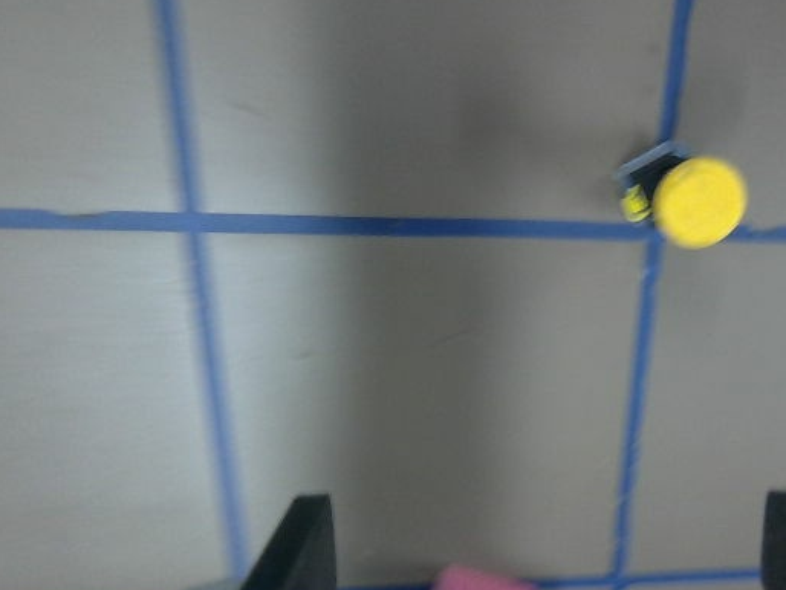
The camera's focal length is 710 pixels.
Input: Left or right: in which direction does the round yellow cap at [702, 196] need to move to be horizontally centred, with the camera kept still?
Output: left
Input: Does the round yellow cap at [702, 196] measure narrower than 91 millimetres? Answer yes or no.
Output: yes
